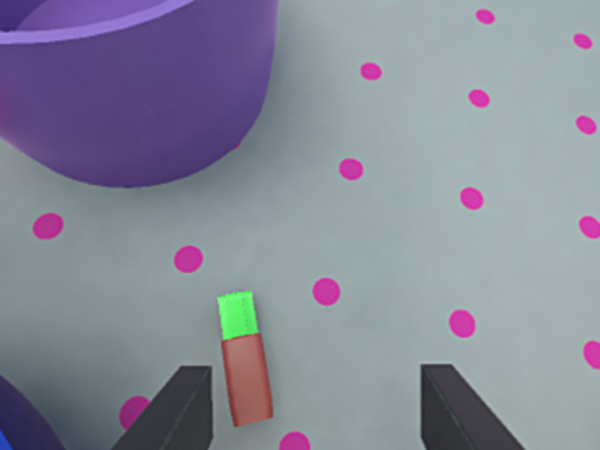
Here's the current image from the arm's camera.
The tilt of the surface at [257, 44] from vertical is 2 degrees.
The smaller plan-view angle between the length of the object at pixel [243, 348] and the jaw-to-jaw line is 78 degrees.
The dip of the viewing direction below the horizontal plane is 71 degrees.
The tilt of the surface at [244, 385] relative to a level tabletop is 0 degrees.
